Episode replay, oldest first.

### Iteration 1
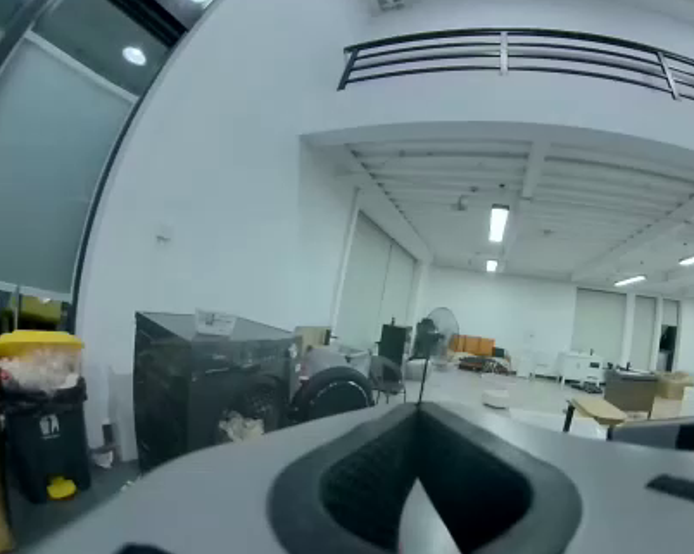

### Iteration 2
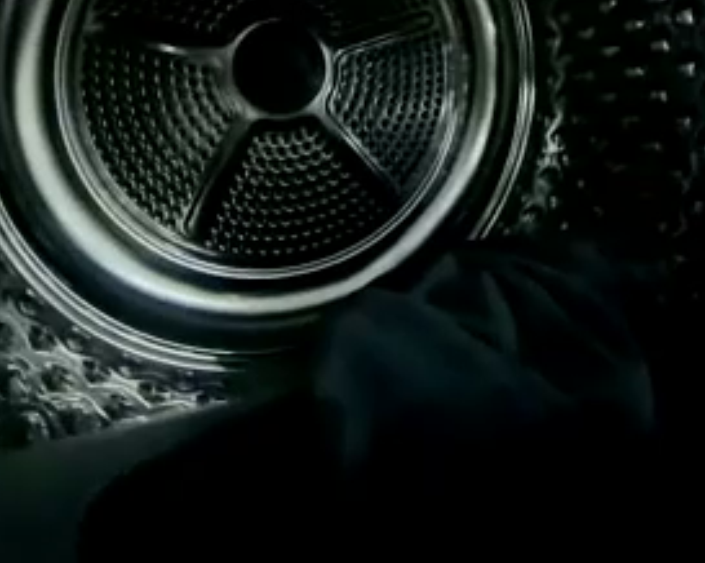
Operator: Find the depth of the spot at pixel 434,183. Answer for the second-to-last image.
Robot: It's roughly 2.9 meters from the lens.
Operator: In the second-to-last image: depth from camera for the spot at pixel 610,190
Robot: It's roughly 1.7 meters from the lens.
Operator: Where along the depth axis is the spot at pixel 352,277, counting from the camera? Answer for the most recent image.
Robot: Looks like 0.4 meters.
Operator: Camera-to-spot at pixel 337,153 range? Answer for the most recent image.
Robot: Roughly 0.4 meters.
